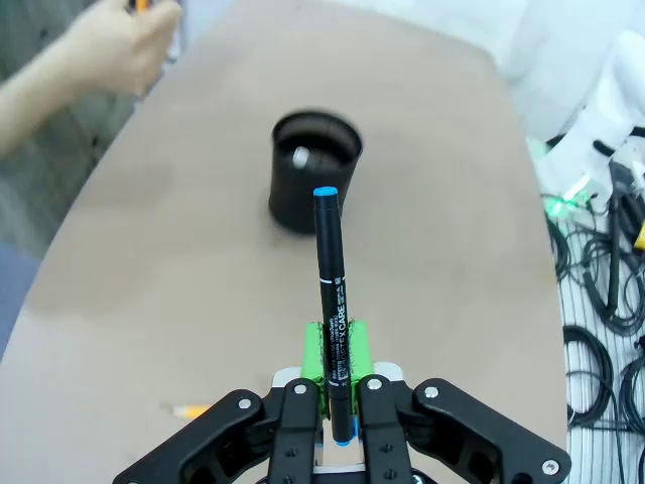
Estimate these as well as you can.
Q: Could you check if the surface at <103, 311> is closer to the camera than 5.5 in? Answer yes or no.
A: no
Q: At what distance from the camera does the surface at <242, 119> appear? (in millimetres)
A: 448
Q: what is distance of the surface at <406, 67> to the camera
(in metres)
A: 0.581
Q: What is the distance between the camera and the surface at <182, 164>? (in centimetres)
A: 39.8
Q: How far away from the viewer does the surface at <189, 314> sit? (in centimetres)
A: 31.4
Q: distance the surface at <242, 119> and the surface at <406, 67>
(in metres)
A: 0.324
